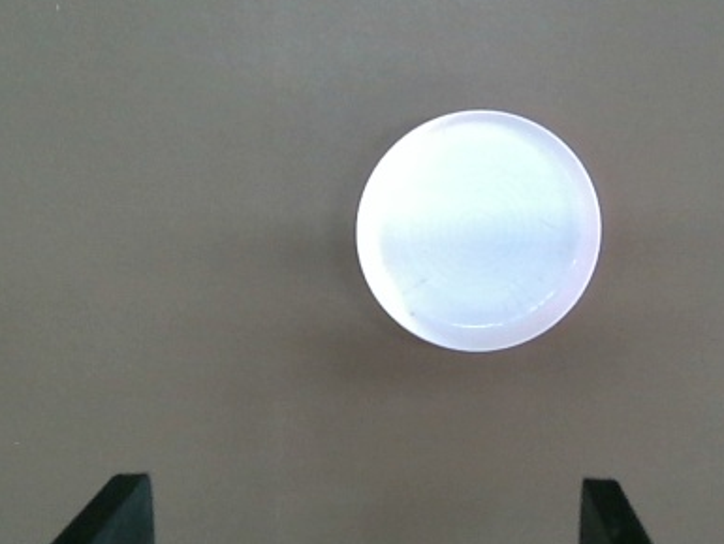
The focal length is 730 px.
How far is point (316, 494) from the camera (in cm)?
60.4
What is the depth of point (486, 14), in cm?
54.1
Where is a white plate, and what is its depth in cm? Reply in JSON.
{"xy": [478, 232], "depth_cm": 56.5}
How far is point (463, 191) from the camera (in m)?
0.559
